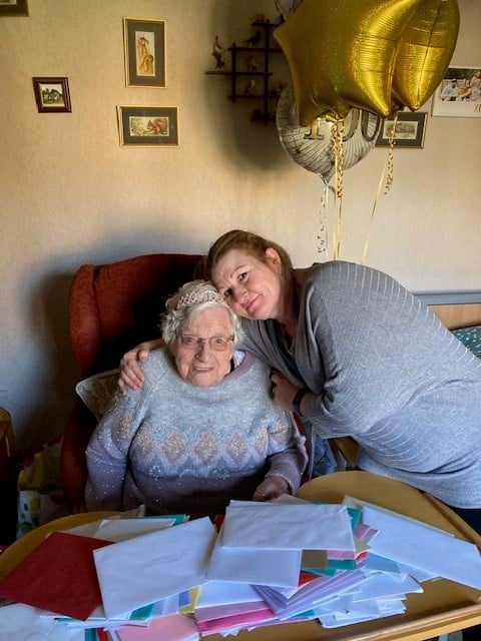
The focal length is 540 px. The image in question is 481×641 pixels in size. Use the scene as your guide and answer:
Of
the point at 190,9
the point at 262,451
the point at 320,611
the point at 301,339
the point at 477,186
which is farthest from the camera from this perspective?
the point at 477,186

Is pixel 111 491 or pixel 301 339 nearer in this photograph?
pixel 301 339

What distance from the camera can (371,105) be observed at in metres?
1.51

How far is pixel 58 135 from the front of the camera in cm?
196

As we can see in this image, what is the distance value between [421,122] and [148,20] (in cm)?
116

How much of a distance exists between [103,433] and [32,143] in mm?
1118

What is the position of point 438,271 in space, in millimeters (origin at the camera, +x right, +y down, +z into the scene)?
(916, -225, 2508)

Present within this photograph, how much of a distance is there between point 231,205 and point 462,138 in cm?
105

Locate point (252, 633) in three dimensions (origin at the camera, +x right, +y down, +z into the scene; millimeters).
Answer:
(20, 538, 932)

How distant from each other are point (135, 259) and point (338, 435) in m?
0.91

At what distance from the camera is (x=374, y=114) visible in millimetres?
1662

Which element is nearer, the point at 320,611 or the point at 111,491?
the point at 320,611

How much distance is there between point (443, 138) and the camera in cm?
231

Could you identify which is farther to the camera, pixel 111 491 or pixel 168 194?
pixel 168 194

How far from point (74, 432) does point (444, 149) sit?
1.87 metres

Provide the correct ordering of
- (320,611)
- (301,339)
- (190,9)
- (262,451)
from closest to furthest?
1. (320,611)
2. (301,339)
3. (262,451)
4. (190,9)

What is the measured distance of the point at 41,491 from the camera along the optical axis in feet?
6.55

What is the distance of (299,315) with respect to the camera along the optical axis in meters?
1.28

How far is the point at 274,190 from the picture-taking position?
2.20m

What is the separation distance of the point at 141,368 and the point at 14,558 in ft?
1.80

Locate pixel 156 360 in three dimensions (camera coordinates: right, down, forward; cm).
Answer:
(-23, 11, 151)

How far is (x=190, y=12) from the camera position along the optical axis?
75.9 inches

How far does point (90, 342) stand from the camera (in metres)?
1.76
